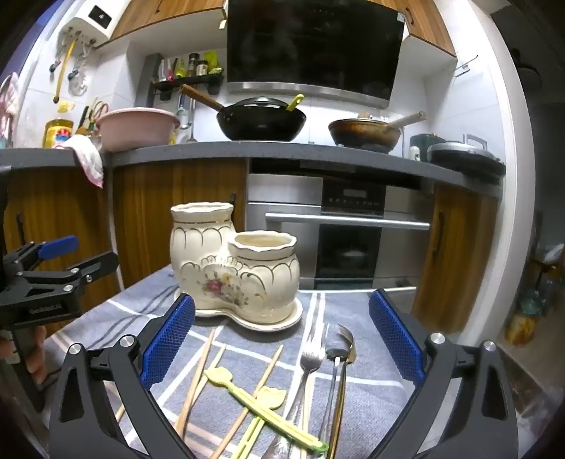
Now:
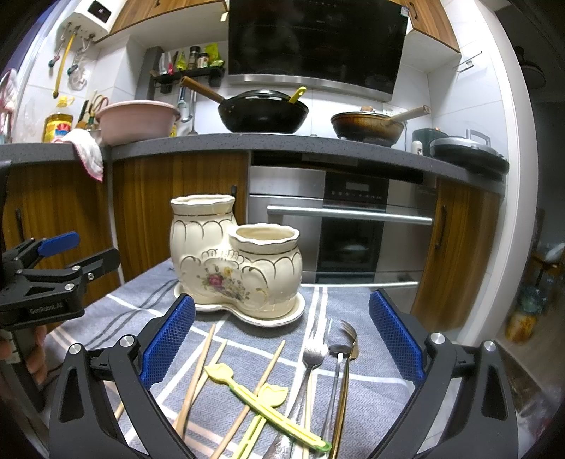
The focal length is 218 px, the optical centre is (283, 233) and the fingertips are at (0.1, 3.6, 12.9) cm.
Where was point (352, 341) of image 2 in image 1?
[349, 344]
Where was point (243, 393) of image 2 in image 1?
[241, 395]
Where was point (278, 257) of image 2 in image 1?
[275, 263]
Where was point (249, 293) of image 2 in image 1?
[248, 299]
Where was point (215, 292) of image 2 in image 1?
[215, 298]
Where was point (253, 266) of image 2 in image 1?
[251, 272]
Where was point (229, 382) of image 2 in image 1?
[228, 385]
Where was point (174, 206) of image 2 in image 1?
[175, 213]
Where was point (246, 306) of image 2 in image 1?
[245, 311]
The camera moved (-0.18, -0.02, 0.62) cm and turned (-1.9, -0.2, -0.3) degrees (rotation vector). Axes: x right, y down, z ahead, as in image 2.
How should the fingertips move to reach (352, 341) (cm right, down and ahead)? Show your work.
In image 1: (349, 344)
Lens distortion: too large to triangulate
Depth by eye ~ 23.1 cm
Right of the camera ~ 8.4 cm
Down from the camera ~ 13.0 cm
From the fingertips = (right, down, depth) - fingertips = (8.4, 13.0, 23.1) - (0.1, 3.6, 12.9) = (8.3, 9.4, 10.2) cm
Is that point where the fingertips would close? no
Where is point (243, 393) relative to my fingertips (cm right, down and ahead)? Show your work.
In image 1: (241, 395)
Lens distortion: too large to triangulate
Depth by eye ~ 14.8 cm
Right of the camera ~ -3.4 cm
Down from the camera ~ 13.7 cm
From the fingertips = (right, down, depth) - fingertips = (-3.4, 13.7, 14.8) - (0.1, 3.6, 12.9) = (-3.5, 10.1, 1.9) cm
Is that point where the fingertips would close? no
